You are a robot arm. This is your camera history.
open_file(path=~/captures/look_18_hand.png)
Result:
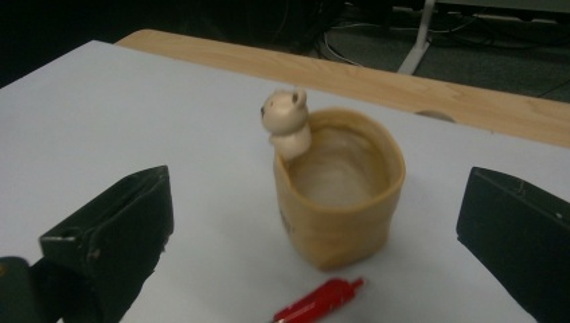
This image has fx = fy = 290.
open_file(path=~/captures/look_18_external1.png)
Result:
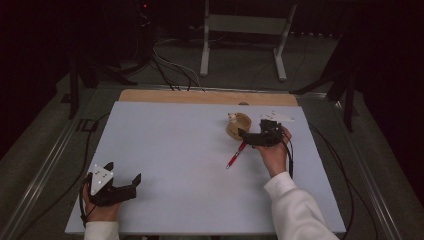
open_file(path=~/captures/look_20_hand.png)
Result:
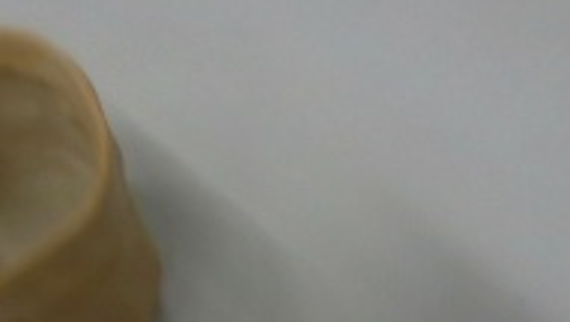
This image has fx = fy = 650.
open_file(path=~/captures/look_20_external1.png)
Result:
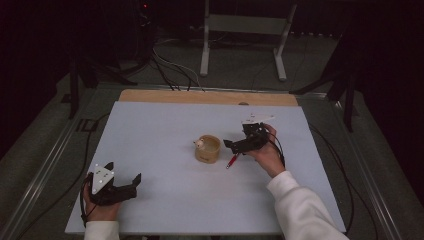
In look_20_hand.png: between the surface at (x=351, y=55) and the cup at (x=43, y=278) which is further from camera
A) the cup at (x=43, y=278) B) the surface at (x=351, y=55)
B

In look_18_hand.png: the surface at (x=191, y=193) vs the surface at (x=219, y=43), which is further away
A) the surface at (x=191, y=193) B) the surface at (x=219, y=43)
B

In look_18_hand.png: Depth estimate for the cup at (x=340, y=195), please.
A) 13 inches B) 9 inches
B

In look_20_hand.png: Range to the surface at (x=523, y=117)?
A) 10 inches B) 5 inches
A

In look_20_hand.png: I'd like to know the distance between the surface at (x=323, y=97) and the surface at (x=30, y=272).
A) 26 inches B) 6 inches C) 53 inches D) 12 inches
B

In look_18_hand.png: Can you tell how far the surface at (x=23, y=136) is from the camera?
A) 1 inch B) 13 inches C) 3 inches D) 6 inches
B

